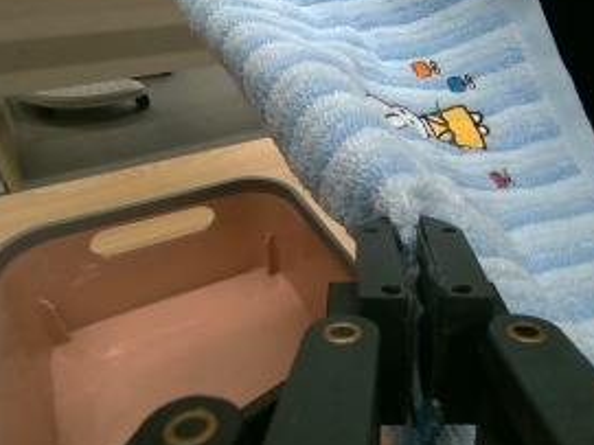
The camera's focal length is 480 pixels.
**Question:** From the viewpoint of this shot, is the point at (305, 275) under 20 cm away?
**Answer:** no

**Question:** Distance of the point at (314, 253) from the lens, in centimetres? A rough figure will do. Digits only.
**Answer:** 33

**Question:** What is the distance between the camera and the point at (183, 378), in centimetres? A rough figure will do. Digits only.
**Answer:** 33

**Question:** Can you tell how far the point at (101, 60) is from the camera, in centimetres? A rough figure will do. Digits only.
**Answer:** 135

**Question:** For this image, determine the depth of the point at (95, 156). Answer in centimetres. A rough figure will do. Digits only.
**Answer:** 165

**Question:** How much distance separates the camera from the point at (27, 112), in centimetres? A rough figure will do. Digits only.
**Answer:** 189

